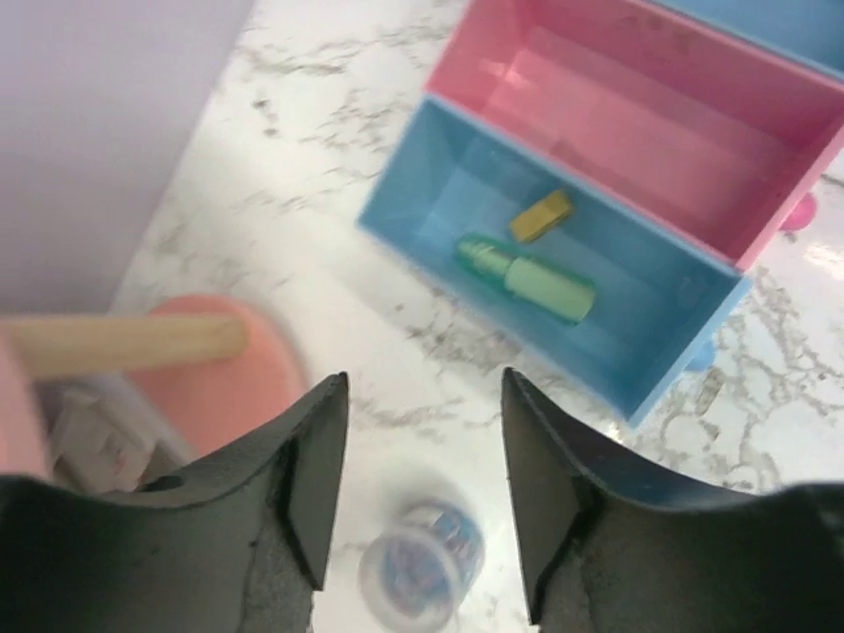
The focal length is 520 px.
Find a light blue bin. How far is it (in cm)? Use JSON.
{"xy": [455, 178], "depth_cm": 32.0}
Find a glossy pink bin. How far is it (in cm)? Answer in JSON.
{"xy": [707, 132], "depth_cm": 26.5}
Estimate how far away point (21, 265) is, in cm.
36.8
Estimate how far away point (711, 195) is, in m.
0.264
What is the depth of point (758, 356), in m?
0.259
